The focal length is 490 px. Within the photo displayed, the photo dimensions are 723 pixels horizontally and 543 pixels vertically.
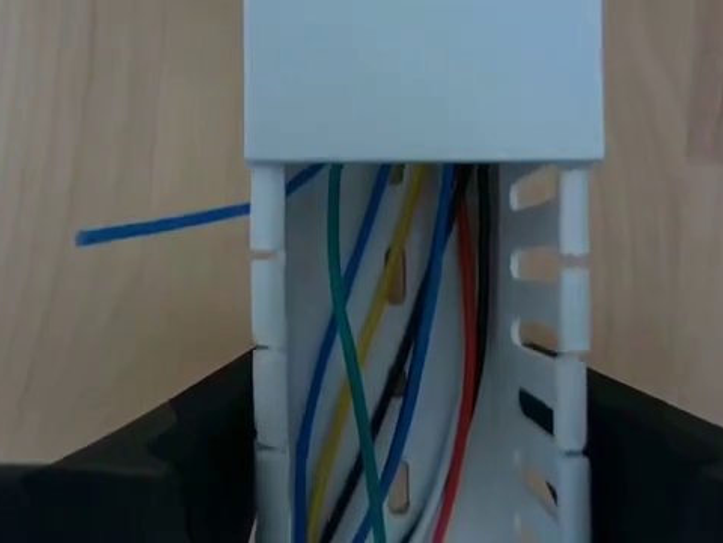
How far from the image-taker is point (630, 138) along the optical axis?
0.391 feet

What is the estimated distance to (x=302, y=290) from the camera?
0.365 feet

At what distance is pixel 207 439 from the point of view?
0.065 metres

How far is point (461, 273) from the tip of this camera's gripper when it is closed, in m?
0.024

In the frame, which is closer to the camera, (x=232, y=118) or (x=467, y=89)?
(x=467, y=89)

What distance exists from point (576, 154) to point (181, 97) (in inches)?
3.53

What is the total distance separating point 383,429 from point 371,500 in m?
0.017

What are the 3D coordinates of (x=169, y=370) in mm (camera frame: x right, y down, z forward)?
(-45, 23, 114)

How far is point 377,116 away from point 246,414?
0.162 feet

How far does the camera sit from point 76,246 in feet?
0.373

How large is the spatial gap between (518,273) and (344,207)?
0.041 metres

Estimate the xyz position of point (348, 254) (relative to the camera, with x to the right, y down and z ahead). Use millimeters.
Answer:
(-3, -4, 112)

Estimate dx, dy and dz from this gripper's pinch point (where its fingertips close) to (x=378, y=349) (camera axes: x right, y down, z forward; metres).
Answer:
(-0.005, -0.002, 0.003)

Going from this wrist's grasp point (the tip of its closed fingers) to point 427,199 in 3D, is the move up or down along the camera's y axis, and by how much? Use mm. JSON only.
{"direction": "up", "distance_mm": 37}

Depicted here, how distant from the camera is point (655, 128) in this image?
11.9cm

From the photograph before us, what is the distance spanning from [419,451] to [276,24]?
0.092 m

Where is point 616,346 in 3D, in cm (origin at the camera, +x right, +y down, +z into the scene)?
(6.2, 1.8, 11.8)

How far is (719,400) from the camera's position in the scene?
0.118m

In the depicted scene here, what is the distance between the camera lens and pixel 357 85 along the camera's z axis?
0.224ft

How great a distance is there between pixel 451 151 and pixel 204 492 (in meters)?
0.057

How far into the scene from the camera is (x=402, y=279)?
0.367 ft

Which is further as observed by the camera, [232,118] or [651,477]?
[232,118]

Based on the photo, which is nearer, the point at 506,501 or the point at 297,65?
the point at 297,65

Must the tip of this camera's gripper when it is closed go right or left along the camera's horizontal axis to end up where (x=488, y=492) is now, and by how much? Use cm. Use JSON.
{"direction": "right", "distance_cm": 2.1}

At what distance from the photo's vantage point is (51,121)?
114 mm
